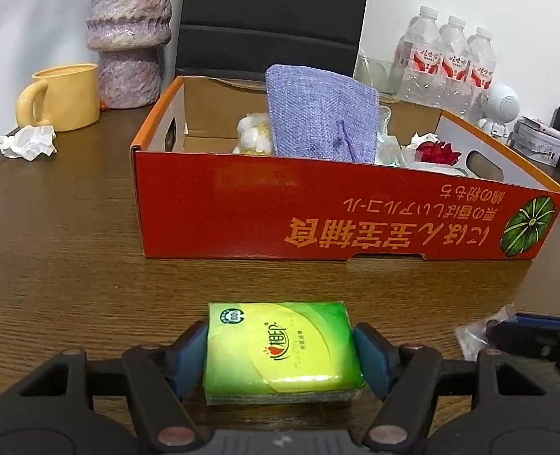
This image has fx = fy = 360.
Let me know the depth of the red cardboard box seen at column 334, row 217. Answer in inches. 8.4 in.
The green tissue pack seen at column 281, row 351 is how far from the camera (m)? 0.141 m.
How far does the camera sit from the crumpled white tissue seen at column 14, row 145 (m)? 0.313 m.
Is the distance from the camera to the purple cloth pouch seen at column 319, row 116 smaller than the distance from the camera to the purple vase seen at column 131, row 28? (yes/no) Yes.
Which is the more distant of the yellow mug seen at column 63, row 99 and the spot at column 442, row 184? The yellow mug seen at column 63, row 99.
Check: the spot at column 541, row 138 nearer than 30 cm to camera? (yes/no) No.
